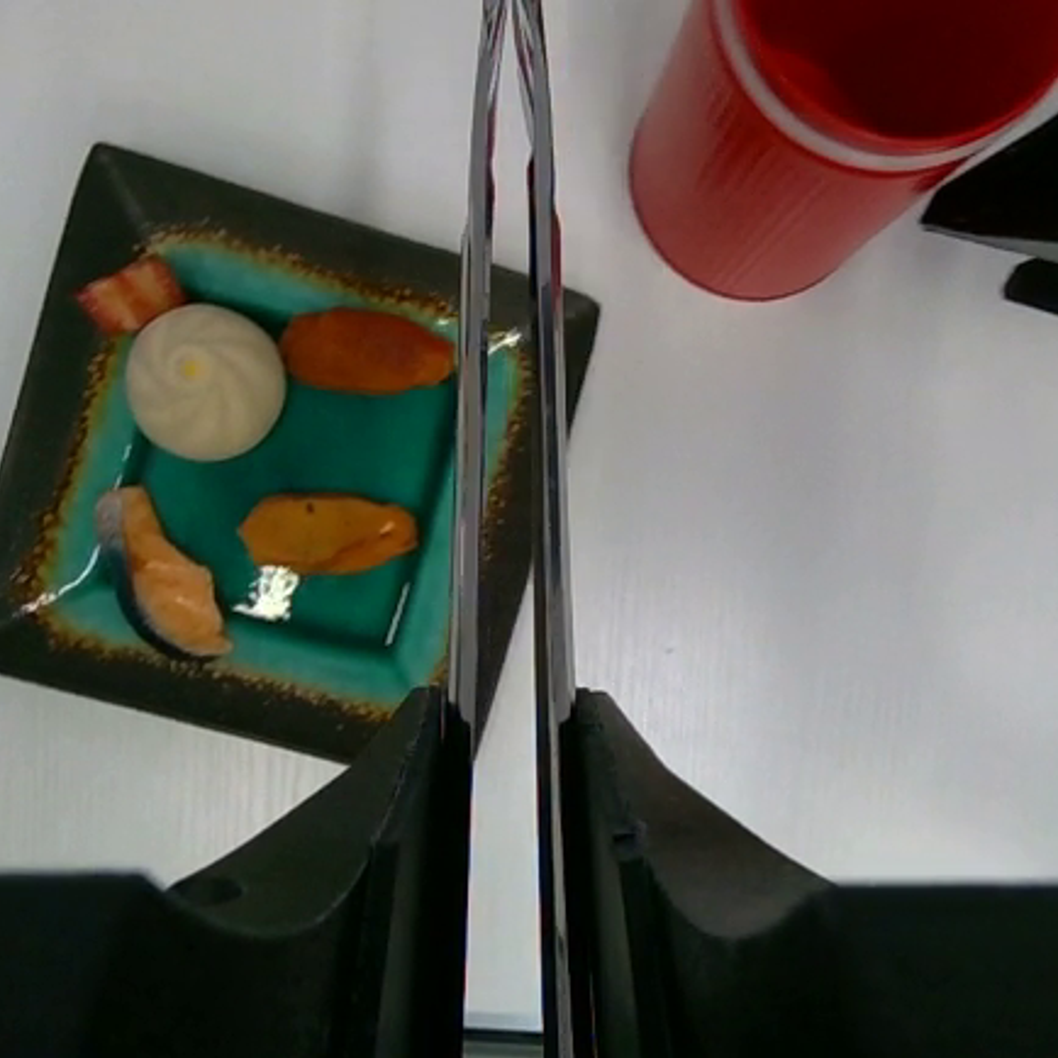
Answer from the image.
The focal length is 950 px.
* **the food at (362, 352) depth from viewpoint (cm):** 36.9
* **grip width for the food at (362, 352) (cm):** 3.2
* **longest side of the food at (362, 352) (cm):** 6.6
